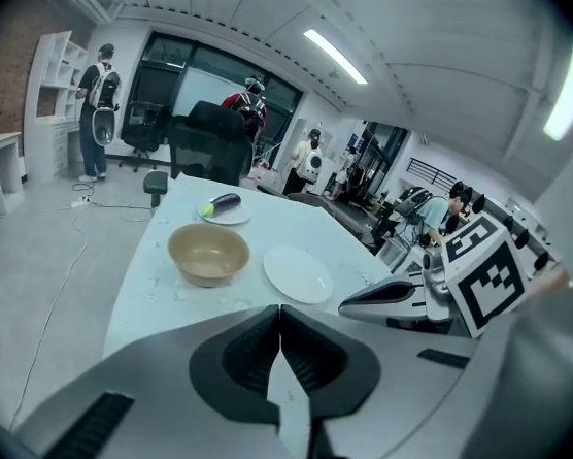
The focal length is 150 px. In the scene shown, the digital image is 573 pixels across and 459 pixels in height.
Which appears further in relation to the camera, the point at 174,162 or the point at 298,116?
the point at 298,116

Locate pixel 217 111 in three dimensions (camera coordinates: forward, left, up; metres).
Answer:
(0.710, 0.381, 0.669)

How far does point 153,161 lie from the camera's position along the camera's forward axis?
7.064ft

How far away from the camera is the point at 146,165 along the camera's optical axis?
6.761ft

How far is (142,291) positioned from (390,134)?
7.110 meters

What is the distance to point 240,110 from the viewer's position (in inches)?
53.29

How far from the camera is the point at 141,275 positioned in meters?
0.157

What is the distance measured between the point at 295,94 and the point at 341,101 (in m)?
1.197

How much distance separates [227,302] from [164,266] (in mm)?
108

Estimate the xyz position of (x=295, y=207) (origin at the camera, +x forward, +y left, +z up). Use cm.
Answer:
(67.4, -3.9, 9.4)

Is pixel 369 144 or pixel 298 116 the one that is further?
pixel 369 144

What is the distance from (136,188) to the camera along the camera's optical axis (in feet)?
4.782

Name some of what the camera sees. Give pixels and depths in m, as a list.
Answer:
- bowl (209, 252): 0.243 m

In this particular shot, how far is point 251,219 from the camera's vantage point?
0.429 metres

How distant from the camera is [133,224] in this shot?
104.9 cm

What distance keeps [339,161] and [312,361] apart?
4584mm

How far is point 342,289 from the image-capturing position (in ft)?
1.067

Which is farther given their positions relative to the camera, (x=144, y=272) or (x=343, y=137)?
(x=343, y=137)
